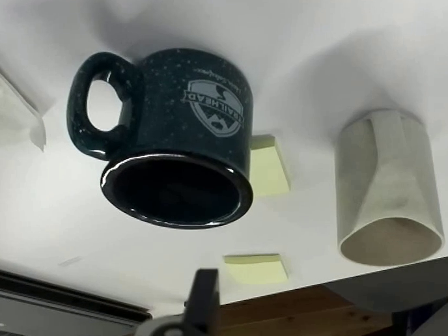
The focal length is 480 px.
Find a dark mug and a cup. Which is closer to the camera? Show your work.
Dark mug: pixel (174, 146), depth ≈ 28.6 cm
Cup: pixel (385, 184), depth ≈ 32.7 cm
Depths: 28.6 < 32.7
Closer to the camera: dark mug
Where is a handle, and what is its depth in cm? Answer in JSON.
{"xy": [105, 67], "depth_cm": 31.3}
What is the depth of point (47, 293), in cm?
76.1
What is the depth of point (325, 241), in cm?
59.7
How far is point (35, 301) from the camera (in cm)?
75.4
